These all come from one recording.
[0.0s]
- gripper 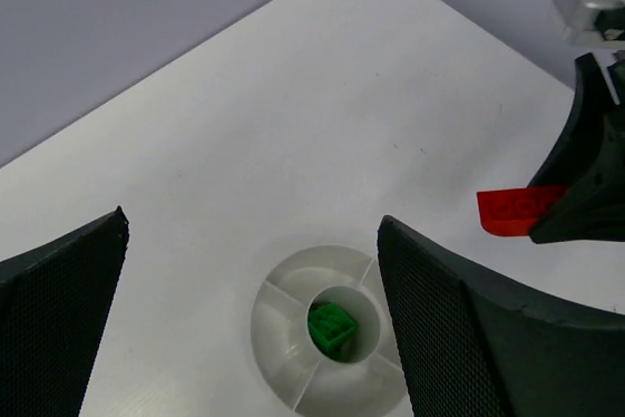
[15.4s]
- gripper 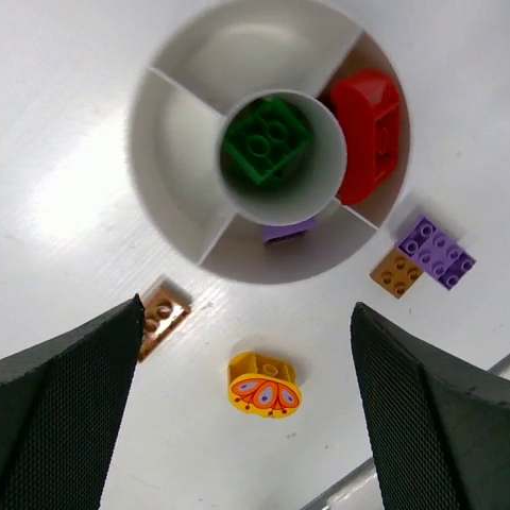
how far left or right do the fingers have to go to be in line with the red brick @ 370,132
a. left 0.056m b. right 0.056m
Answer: b
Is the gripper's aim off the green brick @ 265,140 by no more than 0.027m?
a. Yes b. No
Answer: a
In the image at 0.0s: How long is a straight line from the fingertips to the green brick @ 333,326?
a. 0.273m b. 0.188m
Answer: a
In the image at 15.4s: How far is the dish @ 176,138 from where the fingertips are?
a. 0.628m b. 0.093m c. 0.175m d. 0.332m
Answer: c
